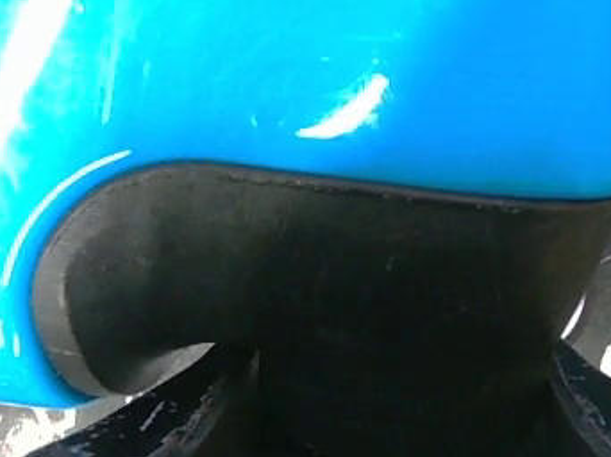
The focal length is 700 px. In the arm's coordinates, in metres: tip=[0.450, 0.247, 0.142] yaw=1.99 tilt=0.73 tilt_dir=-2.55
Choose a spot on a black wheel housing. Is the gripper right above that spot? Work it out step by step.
Black wheel housing: at (347, 282)
Spot straight below the gripper: (399, 327)
Offset right in the picture ≈ -0.002 m
Offset up in the picture ≈ 0.018 m
Picture right, in the arm's axes = (cos(yaw), sin(yaw)) = (cos(1.99), sin(1.99)) = (-0.407, 0.913)
Picture up, in the arm's axes = (-sin(yaw), cos(yaw)) = (-0.913, -0.407)
Move = offset right · picture right + offset up · picture up = -0.002 · (-0.407, 0.913) + 0.018 · (-0.913, -0.407) = (-0.016, -0.009) m
Goal = tip + move = (0.450, 0.247) + (-0.016, -0.009) = (0.434, 0.238) m
Length of the move = √((-0.016)² + (-0.009)²) = 0.018 m
Lined up (within 0.02 m)? 0.018 < 0.02, so yes
